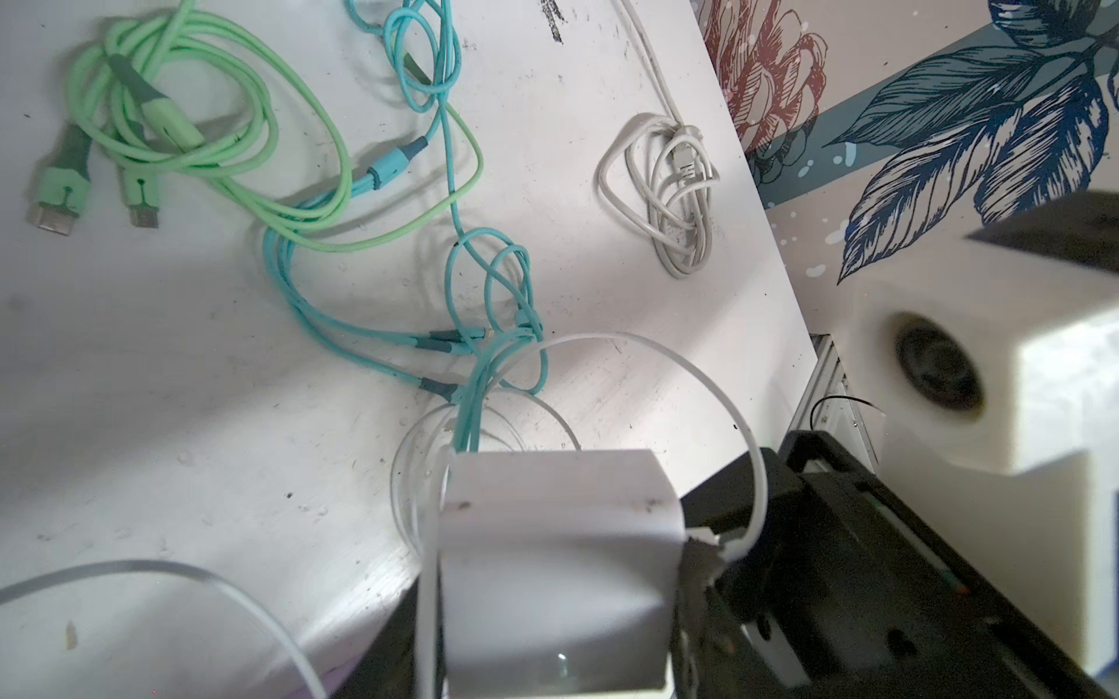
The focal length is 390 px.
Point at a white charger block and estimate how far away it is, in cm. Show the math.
Pixel: (561, 528)
Endpoints: (440, 575), (678, 571)
Apparent size = sqrt((678 - 440)**2 + (575 - 571)**2) = 238 px
Real size ~ 4.9 cm
Distance = focal length * real size / apparent size = 390 * 4.9 / 238 = 8.0 cm
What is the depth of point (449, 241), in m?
0.24
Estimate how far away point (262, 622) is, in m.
0.16
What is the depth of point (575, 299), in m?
0.30
